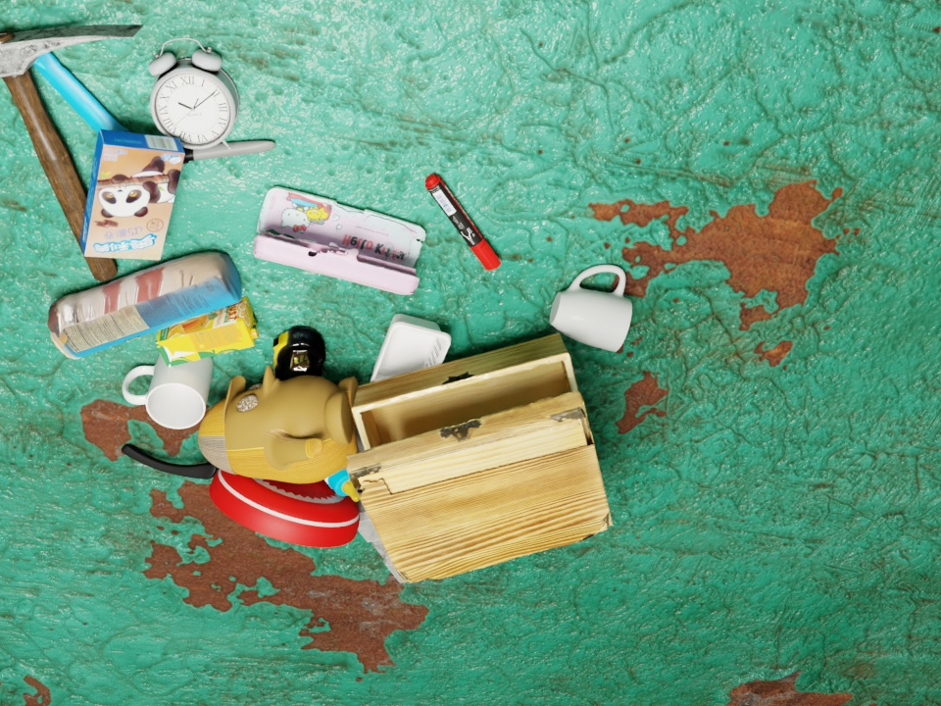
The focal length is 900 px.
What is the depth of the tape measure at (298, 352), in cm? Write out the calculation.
Opposite edges: (298, 325), (298, 376)
Real span across the line of sight ≈ 6.7 cm
Span in the image = 376 - 325 = 51 px
Distance = focal length * real span / span in the image = 900 * 6.7 / 51 = 118.2 cm
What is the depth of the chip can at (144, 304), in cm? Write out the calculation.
Opposite edges: (50, 333), (237, 269)
Real span across the line of sight ≈ 24.3 cm
Span in the image = sqrt((237 - 50)^2 + (333 - 269)^2) = 198 px
Distance = focal length * real span / span in the image = 900 * 24.3 / 198 = 110.5 cm
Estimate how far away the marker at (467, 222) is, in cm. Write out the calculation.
Opposite edges: (428, 175), (496, 268)
Real span across the line of sight ≈ 14.0 cm
Span in the image = sqrt((496 - 428)^2 + (268 - 175)^2) = 115 px
Distance = focal length * real span / span in the image = 900 * 14.0 / 115 = 109.6 cm
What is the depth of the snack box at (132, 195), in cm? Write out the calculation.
Opposite edges: (143, 134), (122, 258)
Real span across the line of sight ≈ 14.1 cm
Span in the image = sqrt((143 - 122)^2 + (258 - 134)^2) = 126 px
Distance = focal length * real span / span in the image = 900 * 14.1 / 126 = 100.7 cm
